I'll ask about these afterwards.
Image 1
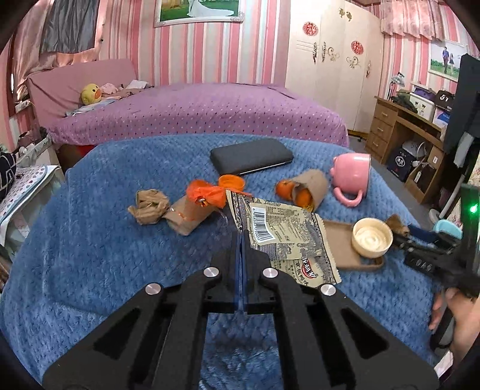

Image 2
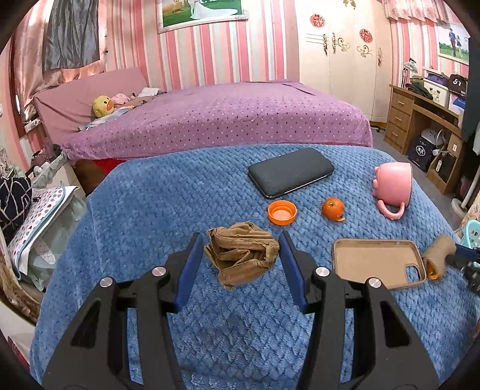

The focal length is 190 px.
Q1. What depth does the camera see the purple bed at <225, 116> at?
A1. Approx. 861 millimetres.

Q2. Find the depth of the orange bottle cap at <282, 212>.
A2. Approx. 256 millimetres.

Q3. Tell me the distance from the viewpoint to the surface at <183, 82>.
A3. Approx. 2356 millimetres.

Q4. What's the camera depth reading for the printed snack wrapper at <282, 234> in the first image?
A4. Approx. 148 millimetres.

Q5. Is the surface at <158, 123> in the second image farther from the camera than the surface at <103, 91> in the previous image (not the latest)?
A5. Nope.

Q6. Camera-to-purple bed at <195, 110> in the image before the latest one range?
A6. Approx. 871 millimetres.

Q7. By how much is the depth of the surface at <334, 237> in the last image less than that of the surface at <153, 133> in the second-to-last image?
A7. 671 millimetres.

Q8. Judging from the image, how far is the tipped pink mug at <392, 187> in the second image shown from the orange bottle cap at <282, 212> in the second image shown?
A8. Approx. 191 millimetres.

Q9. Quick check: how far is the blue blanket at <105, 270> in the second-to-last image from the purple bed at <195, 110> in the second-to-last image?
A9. Approx. 878 millimetres.

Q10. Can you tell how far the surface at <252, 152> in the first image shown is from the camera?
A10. Approx. 346 millimetres.

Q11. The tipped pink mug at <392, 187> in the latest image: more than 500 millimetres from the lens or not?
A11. Nope.

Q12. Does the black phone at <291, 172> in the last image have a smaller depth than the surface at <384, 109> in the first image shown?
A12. Yep.

